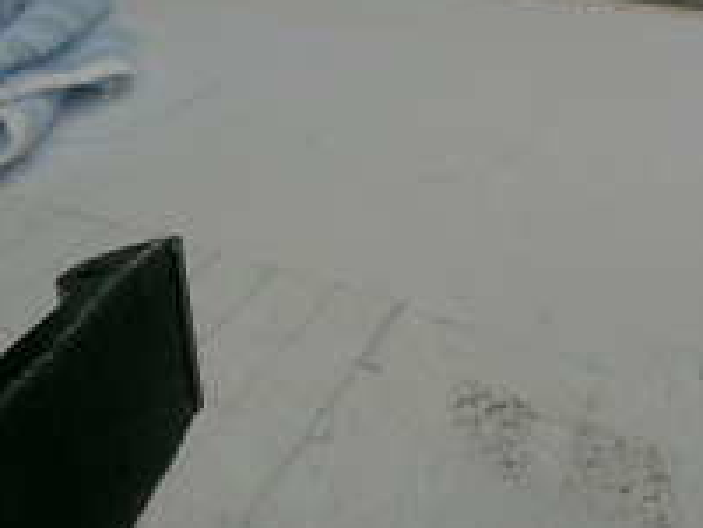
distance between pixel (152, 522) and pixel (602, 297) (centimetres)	11.8
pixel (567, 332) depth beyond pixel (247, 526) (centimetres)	3.4
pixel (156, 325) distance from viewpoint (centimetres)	8.8
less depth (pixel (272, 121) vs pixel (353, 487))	pixel (353, 487)
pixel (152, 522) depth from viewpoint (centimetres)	15.4
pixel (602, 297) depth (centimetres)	19.5
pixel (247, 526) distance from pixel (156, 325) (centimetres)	7.7
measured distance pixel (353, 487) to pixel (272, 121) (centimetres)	17.1
